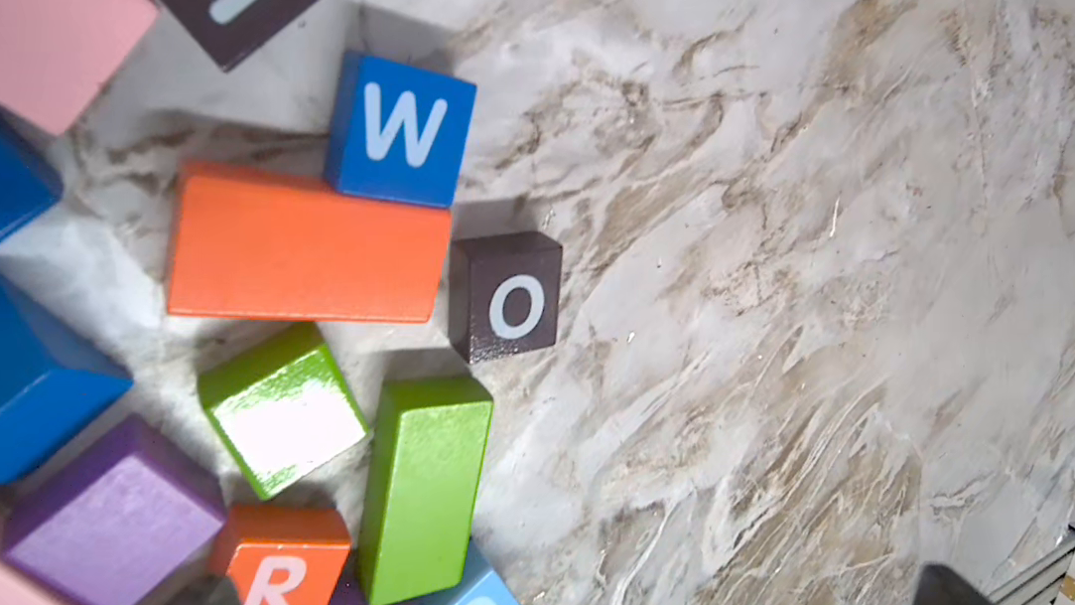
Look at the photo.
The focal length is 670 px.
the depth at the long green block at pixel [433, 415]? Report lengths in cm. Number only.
18.4

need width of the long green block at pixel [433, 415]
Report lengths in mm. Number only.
31

